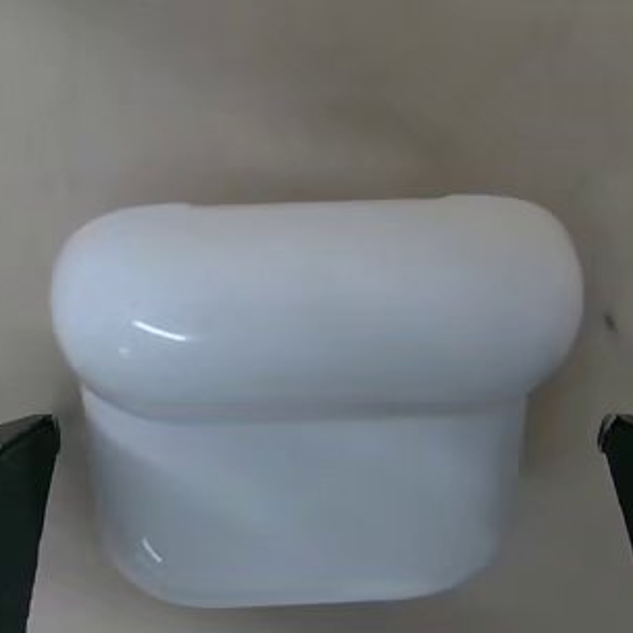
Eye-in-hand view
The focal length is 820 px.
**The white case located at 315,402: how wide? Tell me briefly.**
roughly 4.7 centimeters

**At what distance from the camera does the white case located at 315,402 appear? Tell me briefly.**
8.1 centimeters or so.

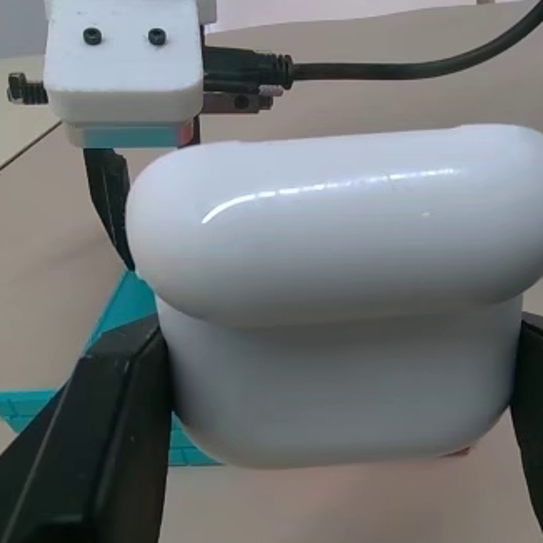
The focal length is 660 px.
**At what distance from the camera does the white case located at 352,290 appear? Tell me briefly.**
7.4 centimeters or so.

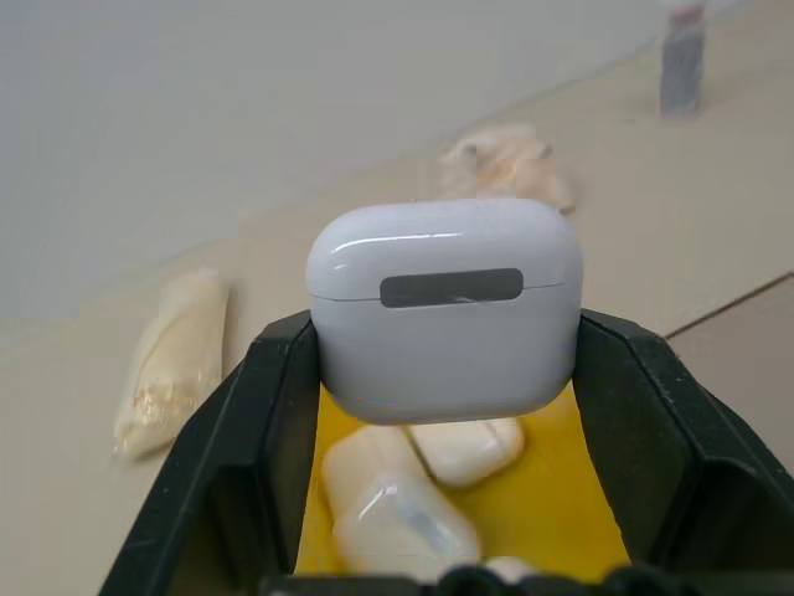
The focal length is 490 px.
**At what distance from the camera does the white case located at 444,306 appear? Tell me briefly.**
8.4 centimeters or so.

